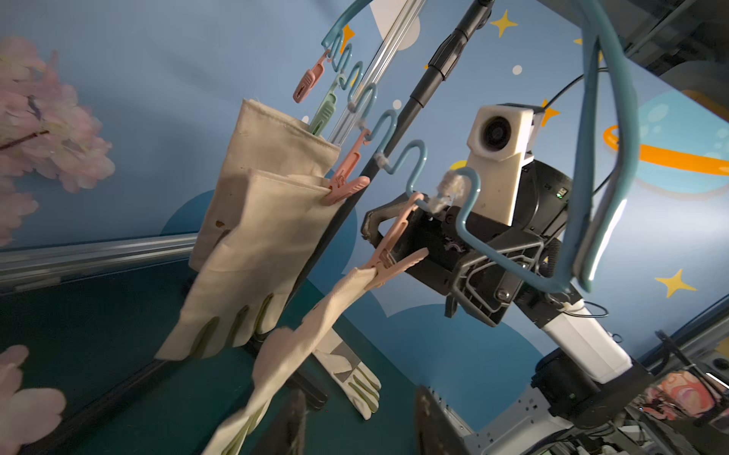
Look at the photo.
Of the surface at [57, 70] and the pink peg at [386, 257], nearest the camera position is the pink peg at [386, 257].
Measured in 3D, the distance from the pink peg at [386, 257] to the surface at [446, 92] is 68.8 centimeters.
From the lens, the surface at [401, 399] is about 72.2 centimeters away.
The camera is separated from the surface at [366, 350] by 78.5 centimeters.
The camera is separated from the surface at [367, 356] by 77.1 centimeters.
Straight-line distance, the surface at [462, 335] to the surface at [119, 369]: 81.4 centimeters.
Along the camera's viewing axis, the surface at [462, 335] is 80.9 centimeters out.
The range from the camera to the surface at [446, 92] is 70.1 centimeters.
